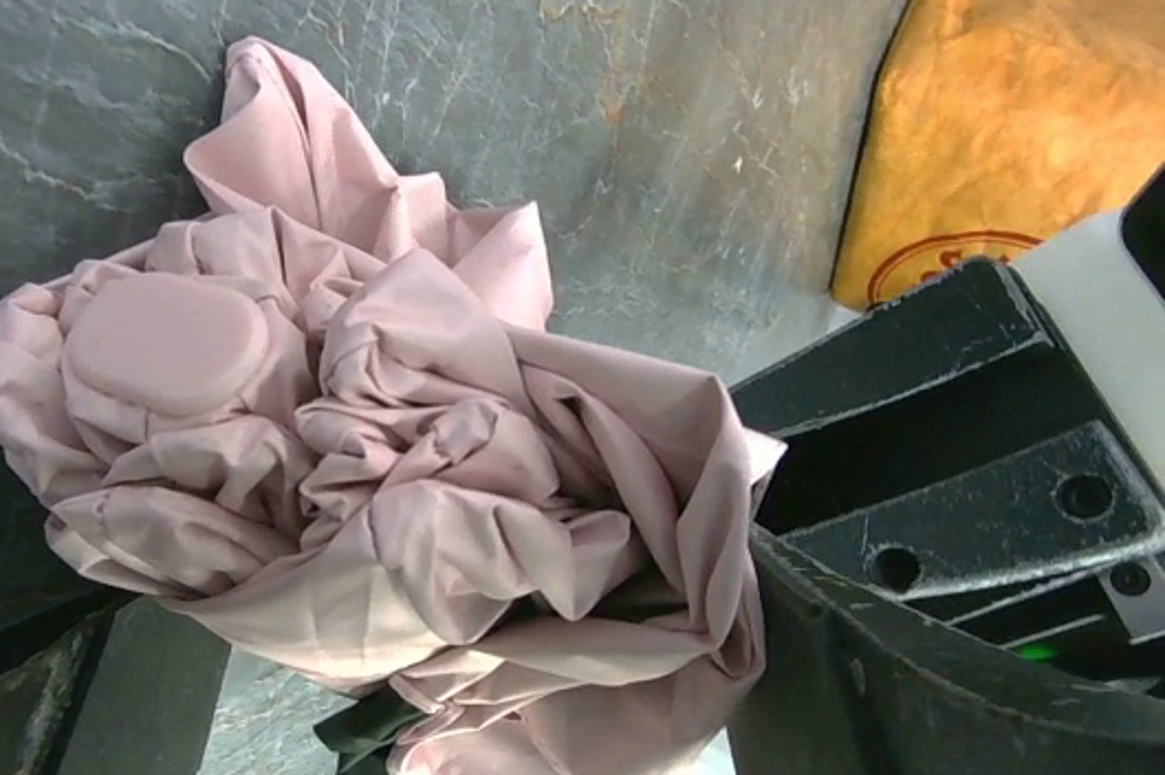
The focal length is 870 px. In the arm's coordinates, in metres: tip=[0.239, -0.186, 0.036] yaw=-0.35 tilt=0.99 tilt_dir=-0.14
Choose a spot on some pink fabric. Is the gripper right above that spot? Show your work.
Pink fabric: at (296, 419)
Going straight down, the gripper lands at: (307, 465)
Offset right in the image: about -0.037 m
Offset up in the image: about 0.055 m
Image right, in the arm's axes = (cos(yaw), sin(yaw)) = (cos(-0.35), sin(-0.35)) = (0.939, -0.343)
Image up, in the arm's axes = (-sin(yaw), cos(yaw)) = (0.343, 0.939)
Move = offset right * image right + offset up * image up = -0.037 * (0.939, -0.343) + 0.055 * (0.343, 0.939) = (-0.016, 0.064) m
New position = tip + move = (0.239, -0.186) + (-0.016, 0.064) = (0.223, -0.122) m
Length of the move = sqrt((-0.016)^2 + 0.064^2) = 0.066 m
Lined up (within 0.02 m)? 0.066 >= 0.02, so no
